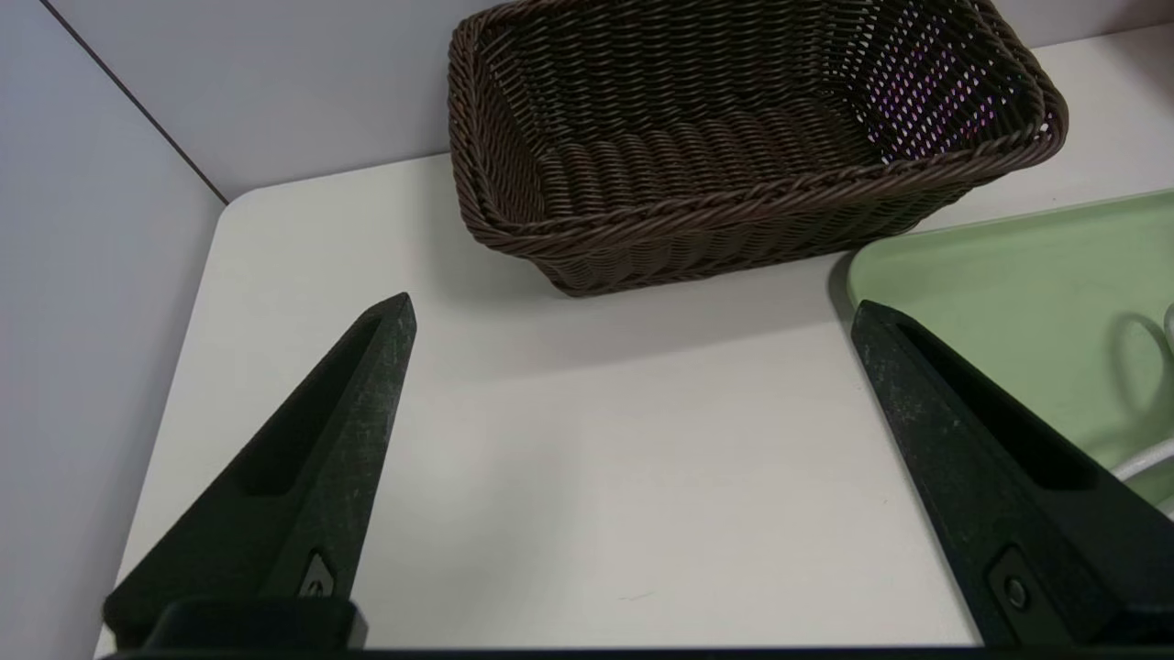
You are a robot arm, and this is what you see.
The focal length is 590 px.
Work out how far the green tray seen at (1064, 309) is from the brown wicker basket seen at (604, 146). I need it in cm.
30.2 cm.
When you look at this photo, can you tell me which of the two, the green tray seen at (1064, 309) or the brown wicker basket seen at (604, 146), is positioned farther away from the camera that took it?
The brown wicker basket.
